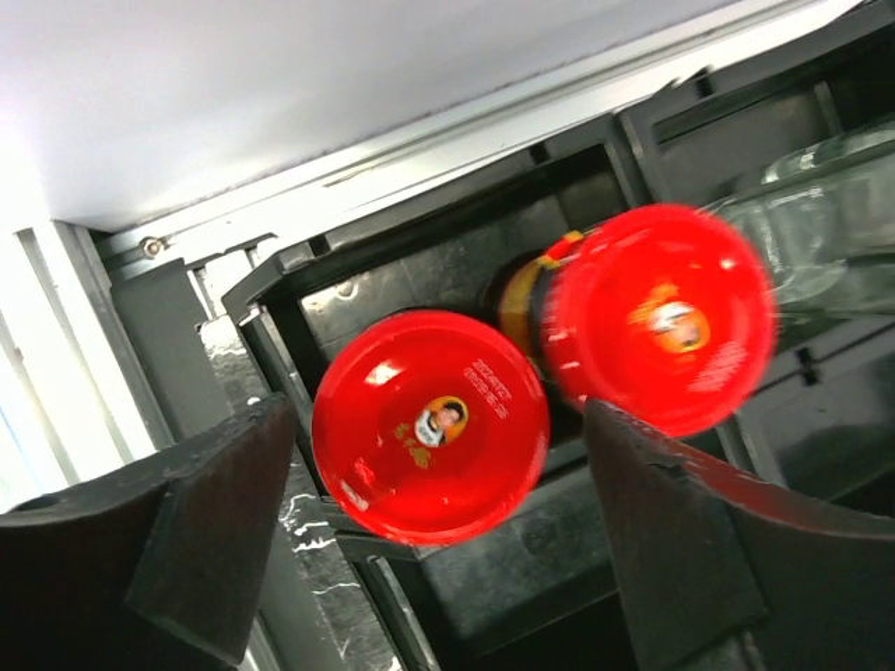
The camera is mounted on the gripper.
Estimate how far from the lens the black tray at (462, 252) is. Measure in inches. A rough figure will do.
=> About 11 inches
